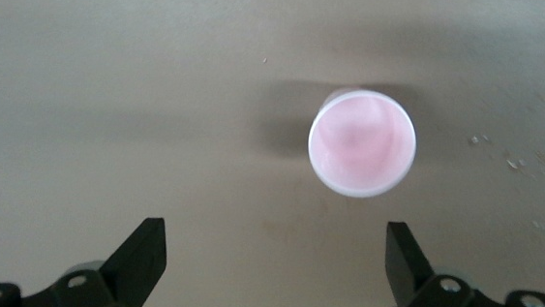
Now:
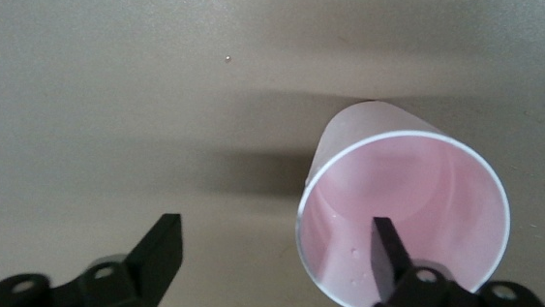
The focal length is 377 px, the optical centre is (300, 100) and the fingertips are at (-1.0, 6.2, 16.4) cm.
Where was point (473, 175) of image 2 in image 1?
[404, 130]
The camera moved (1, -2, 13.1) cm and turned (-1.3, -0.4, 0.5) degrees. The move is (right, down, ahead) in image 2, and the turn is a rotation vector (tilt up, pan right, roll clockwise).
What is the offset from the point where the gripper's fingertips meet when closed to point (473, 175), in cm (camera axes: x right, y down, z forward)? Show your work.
Same point in image 1: (404, 130)
Lens distortion: small
Corrected for the turn = (404, 130) rotated by (1.3, 0.4, -0.5) degrees = (407, 121)
Shift in x = 407 - 473 = -66 px
Pixels from centre = 407 - 300 = 107 px
Depth = (focal length · move right - pixels from centre · move ahead) / shift = (377 · 1 - 107 · 13.1) / (-66) = (377 - 1401.7) / (-66) = -1024.7 / (-66) = 15.5 cm
Right of the camera = (x - centre x) · depth / focal length = (473 - 300) · 15.5 / 377 = 7.1 cm
Down from the camera = (y - centre y) · depth / focal length = (175 - 100) · 15.5 / 377 = 3.1 cm
Offset = (right, down, depth) - fingertips = (7.1, 3.1, 15.5) - (-1.0, 6.2, 16.4) = (8.1, -3.1, -0.9) cm
If I closed now, would that point be between the fingertips? no
